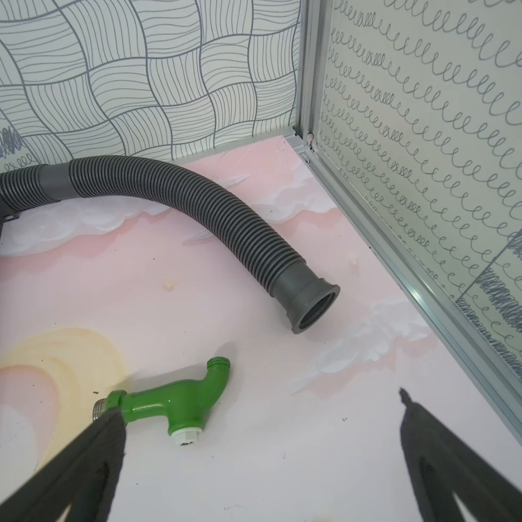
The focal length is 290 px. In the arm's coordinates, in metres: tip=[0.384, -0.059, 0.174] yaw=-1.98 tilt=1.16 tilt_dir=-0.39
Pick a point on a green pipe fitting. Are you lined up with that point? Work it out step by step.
Green pipe fitting: at (184, 399)
Going straight down, the gripper lands at: (270, 476)
Gap right in the picture ≈ -0.066 m
Gap up in the picture ≈ 0.043 m
Picture right, in the arm's axes = (cos(yaw), sin(yaw)) = (cos(-1.98), sin(-1.98)) = (-0.398, -0.917)
Picture up, in the arm's axes = (-sin(yaw), cos(yaw)) = (0.917, -0.398)
Move = gap right × picture right + gap up × picture up = -0.066 × (-0.398, -0.917) + 0.043 × (0.917, -0.398) = (0.066, 0.043) m
Target = tip + move = (0.384, -0.059) + (0.066, 0.043) = (0.450, -0.016) m
Length of the move = √(0.066² + 0.043²) = 0.079 m
Lined up (within 0.02 m)? 0.079 ≥ 0.02, so no
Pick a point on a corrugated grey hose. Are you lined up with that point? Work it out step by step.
Corrugated grey hose: at (28, 187)
Going straight down, the gripper lands at: (270, 476)
Gap right in the picture ≈ -0.295 m
Gap up in the picture ≈ 0.266 m
Picture right, in the arm's axes = (cos(yaw), sin(yaw)) = (cos(-1.98), sin(-1.98)) = (-0.398, -0.917)
Picture up, in the arm's axes = (-sin(yaw), cos(yaw)) = (0.917, -0.398)
Move = gap right × picture right + gap up × picture up = -0.295 × (-0.398, -0.917) + 0.266 × (0.917, -0.398) = (0.361, 0.165) m
Target = tip + move = (0.384, -0.059) + (0.361, 0.165) = (0.745, 0.106) m
Length of the move = √(0.361² + 0.165²) = 0.397 m
Lined up (within 0.02 m)? 0.397 ≥ 0.02, so no
